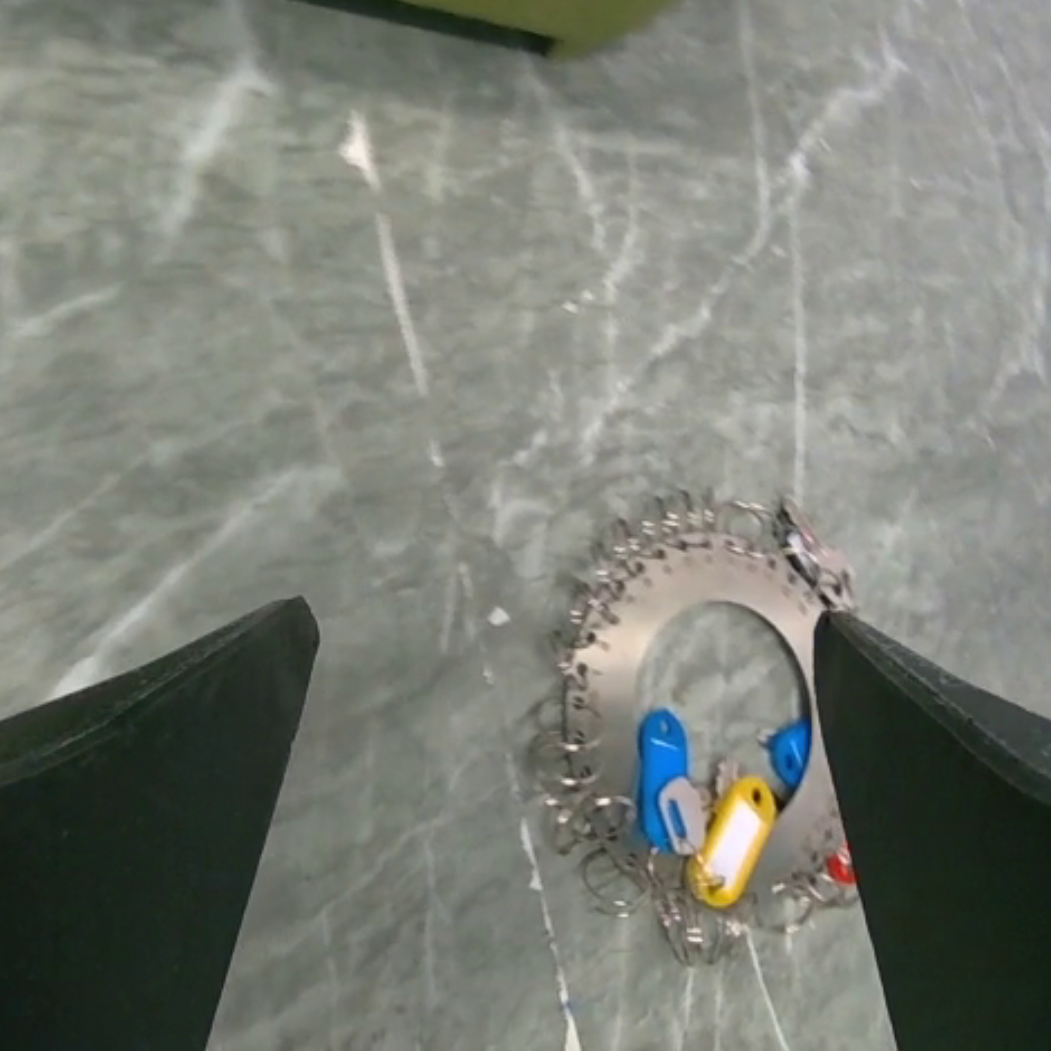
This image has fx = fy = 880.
If the robot shifts sideways to the camera's right, does it go toward or away from the yellow key located at (718, 873)?
toward
Because of the yellow key located at (718, 873), which side of the frame is the risky lane, left or right?
right
Which border of the frame, right or left, lies nearest the blue key located at (788, 747)?
right
